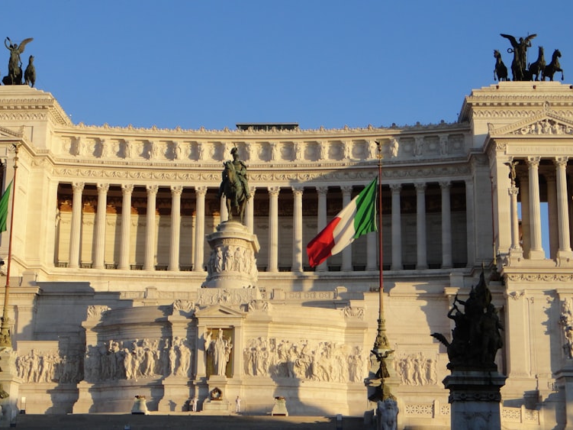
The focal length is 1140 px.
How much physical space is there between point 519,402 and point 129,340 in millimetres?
19817

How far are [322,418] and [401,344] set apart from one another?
16.3m

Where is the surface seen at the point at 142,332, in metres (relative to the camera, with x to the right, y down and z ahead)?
(-7.40, 6.03, 58.46)

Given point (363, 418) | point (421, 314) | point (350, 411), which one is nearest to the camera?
point (363, 418)

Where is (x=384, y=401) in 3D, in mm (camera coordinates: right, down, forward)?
(3476, 6627, 40632)

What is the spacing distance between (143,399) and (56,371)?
9542mm

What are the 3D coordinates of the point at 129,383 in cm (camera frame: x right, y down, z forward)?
(-786, 839, 5692)

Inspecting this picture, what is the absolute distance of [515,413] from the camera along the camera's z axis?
4622cm

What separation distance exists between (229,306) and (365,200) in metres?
9.25

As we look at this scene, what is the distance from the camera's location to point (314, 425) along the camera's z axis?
43.5 meters

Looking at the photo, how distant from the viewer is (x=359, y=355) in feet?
192

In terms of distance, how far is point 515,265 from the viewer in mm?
67081

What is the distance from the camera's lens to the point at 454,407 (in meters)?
33.6

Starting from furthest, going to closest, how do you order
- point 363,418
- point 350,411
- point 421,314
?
point 421,314 > point 350,411 > point 363,418

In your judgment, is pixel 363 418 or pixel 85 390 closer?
pixel 363 418

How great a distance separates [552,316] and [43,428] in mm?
33684

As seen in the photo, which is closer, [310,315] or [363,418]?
[363,418]

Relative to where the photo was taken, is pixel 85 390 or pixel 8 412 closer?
pixel 8 412

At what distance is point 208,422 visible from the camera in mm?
44002

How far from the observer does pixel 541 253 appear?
256ft

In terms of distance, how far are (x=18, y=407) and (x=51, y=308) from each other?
1849 cm

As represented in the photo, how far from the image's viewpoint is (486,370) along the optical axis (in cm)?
3319

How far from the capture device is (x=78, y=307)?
70121mm
